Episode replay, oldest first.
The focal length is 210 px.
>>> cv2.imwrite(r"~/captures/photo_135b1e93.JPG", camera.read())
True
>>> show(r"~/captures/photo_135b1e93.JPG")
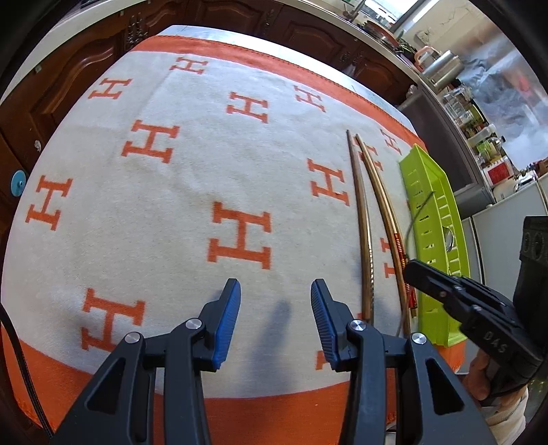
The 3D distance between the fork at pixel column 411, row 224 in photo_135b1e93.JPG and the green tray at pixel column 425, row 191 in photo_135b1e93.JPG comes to 5.2cm.
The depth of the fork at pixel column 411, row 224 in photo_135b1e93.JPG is 25.0cm.
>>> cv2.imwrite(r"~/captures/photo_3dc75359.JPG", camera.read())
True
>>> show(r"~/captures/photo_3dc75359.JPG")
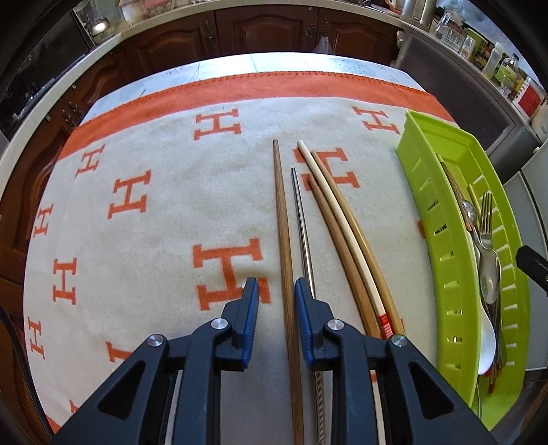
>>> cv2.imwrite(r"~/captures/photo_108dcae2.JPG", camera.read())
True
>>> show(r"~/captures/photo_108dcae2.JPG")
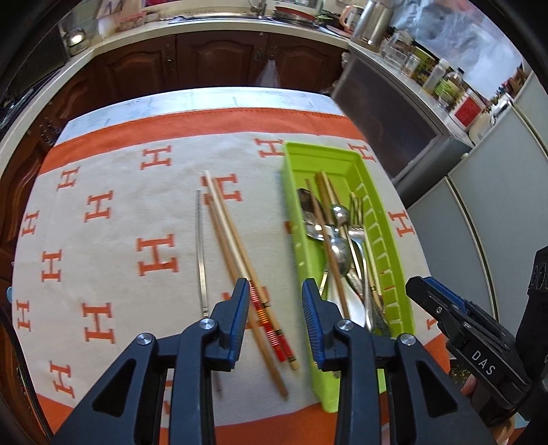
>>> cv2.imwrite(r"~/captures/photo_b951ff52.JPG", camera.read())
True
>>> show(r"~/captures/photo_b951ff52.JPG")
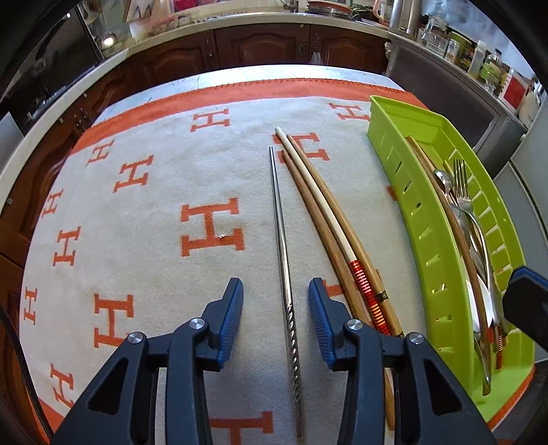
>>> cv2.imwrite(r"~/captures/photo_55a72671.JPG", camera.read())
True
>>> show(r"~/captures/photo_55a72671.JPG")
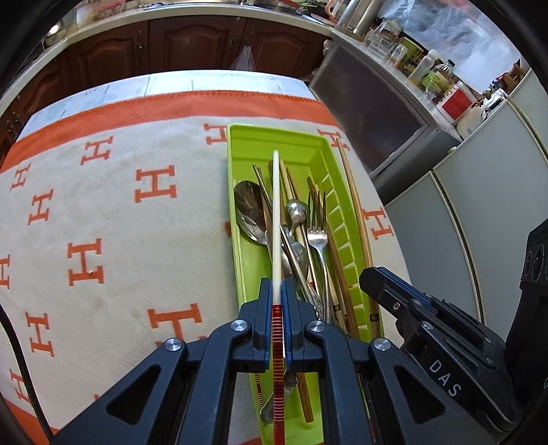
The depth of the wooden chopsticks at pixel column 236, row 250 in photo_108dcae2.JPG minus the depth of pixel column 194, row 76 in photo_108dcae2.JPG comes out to -43.7cm.
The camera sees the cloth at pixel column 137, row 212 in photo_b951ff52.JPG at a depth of 15.7cm.
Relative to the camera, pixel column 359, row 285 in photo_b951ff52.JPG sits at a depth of 12.4cm.
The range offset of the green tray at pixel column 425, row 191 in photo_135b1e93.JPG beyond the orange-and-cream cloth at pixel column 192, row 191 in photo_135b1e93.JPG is 8.6cm.
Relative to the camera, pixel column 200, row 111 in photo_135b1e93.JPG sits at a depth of 17.6cm.
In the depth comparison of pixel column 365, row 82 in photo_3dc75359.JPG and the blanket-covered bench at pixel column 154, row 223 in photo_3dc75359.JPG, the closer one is the blanket-covered bench at pixel column 154, row 223 in photo_3dc75359.JPG.
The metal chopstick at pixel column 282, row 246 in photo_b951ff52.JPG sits 14.0cm from the camera.
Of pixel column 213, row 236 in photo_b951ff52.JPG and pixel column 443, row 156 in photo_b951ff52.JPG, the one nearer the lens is pixel column 213, row 236 in photo_b951ff52.JPG.
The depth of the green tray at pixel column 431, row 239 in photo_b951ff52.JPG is 11.2cm.
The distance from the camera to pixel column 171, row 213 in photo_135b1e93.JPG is 13.7cm.
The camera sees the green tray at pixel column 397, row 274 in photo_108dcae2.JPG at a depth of 20.6cm.
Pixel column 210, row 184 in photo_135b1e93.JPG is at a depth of 15.5cm.
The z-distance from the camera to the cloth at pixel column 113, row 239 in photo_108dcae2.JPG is 19.7cm.
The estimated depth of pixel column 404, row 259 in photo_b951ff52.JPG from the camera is 13.4cm.
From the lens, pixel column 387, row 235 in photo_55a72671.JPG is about 25.7cm away.
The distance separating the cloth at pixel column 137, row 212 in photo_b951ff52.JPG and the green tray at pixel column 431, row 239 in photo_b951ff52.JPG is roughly 23.1cm.
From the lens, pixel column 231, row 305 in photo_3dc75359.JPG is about 9.4cm away.
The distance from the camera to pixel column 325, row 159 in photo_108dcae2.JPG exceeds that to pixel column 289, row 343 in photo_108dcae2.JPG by 8.6cm.
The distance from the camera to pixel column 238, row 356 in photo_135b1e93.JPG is 12.2cm.
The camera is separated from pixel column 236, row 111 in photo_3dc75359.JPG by 19.3cm.
